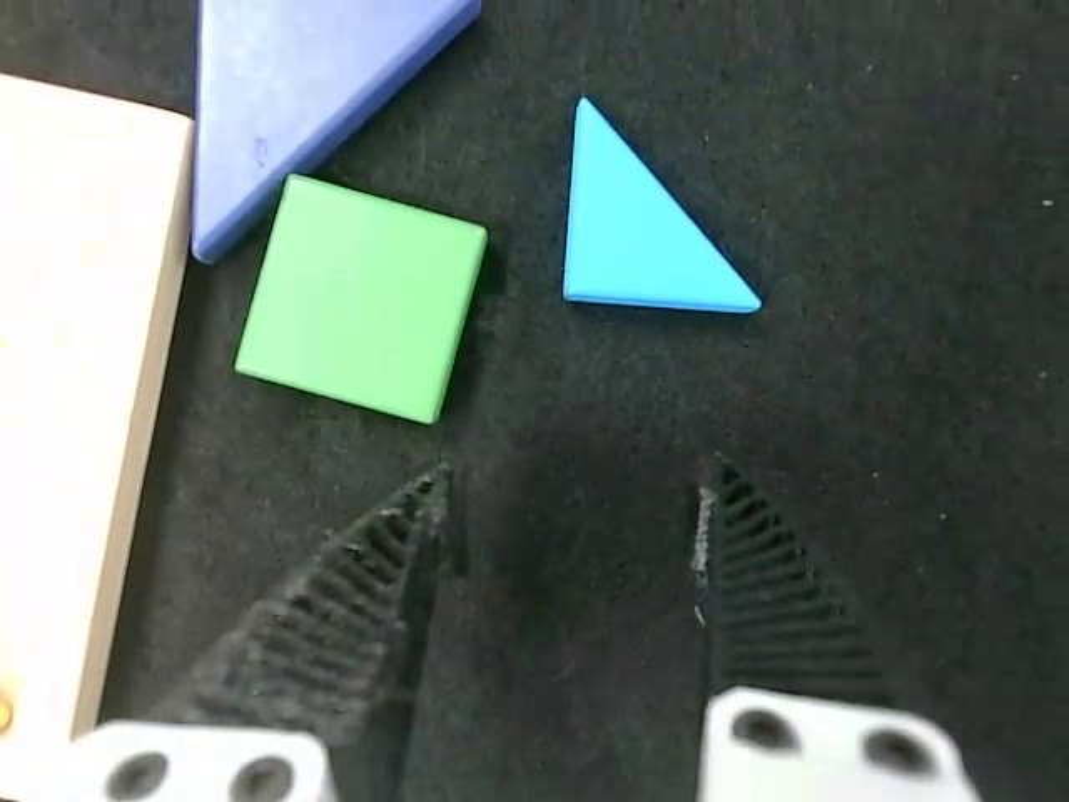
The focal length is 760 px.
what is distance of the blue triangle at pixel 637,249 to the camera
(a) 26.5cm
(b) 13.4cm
b
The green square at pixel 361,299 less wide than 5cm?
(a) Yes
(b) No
a
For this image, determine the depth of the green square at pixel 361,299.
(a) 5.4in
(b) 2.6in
a
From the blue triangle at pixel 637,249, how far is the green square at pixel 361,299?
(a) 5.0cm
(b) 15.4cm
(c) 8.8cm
a
